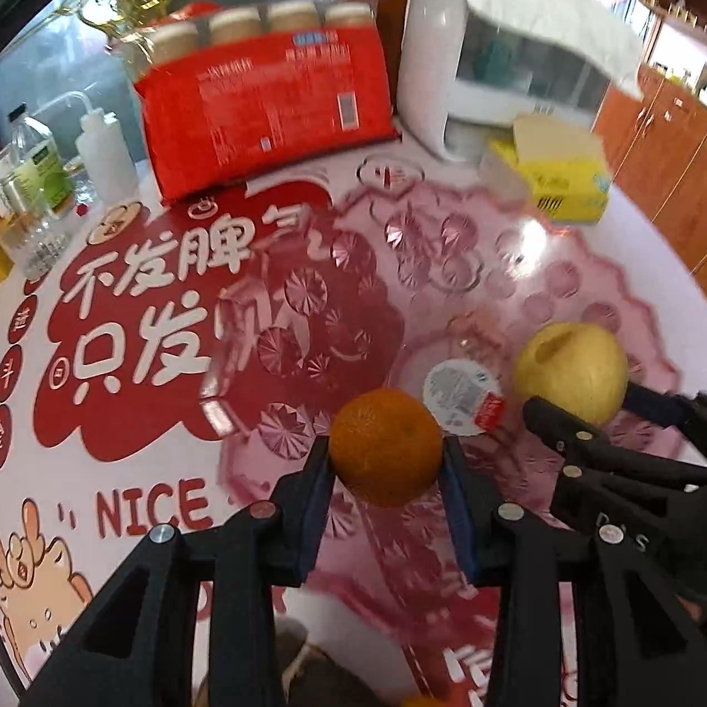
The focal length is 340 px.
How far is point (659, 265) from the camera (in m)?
0.333
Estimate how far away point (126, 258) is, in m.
0.256
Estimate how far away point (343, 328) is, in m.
0.213
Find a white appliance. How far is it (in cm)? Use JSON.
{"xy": [467, 74], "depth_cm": 25.1}
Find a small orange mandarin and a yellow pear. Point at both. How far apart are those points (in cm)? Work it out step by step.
Small orange mandarin: at (384, 436), depth ≈ 10.0 cm
Yellow pear: at (573, 363), depth ≈ 15.3 cm
Gap across the image ≈ 9.8 cm
Depth gap = 15.3 - 10.0 = 5.3 cm
Total distance = √(gap across the image² + depth gap²) = √(9.8² + 5.3²) = 11.1 cm
